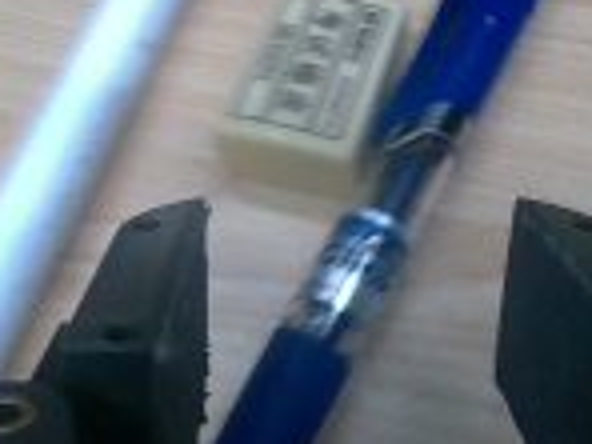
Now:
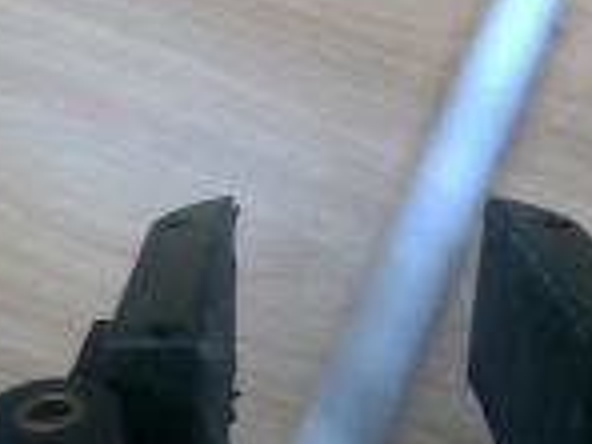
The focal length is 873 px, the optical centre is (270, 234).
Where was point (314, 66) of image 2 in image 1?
out of view
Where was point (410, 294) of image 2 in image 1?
[77, 127]
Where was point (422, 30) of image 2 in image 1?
out of view
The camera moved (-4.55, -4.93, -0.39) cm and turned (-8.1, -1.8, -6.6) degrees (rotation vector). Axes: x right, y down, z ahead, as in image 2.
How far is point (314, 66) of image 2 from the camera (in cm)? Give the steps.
In image 1: out of view, so can't triangulate
Estimated depth ≈ 16.9 cm
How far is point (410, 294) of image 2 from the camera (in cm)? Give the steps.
In image 1: (77, 127)
Lens distortion: small
Corrected for the turn = (77, 127) rotated by (8.1, 1.8, 6.6) degrees = (121, -21)
Parallax in y = -21 - 294 = -315 px
Pixels from centre = -21 - 234 = -255 px
Depth = (focal length × move down - pixels from centre × move ahead) / parallax = (873 × (-4.93) - (-255) × (-0.39)) / (-315) = (-4303.89 - 99.45) / (-315) = -4403.34 / (-315) = 14.0 cm
